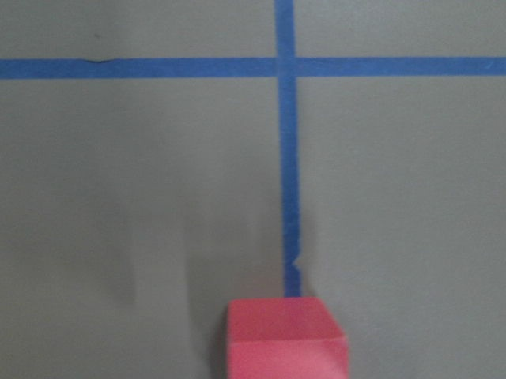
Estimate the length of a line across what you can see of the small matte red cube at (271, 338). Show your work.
Actual span ≈ 4.8 cm
Edges: (228, 338), (345, 338)
Span in pixels = 345 − 228 = 117 px
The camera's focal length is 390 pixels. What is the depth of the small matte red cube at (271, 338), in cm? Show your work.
Distance from the camera = focal length × actual span ÷ span in pixels = 390 × 4.8 ÷ 117 = 16.0 cm
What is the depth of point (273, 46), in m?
0.200
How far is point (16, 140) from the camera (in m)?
0.200
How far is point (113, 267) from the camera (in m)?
0.208
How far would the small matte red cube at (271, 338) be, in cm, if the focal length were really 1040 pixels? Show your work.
Distance from the camera = focal length × actual span ÷ span in pixels = 1040 × 4.8 ÷ 117 = 42.7 cm
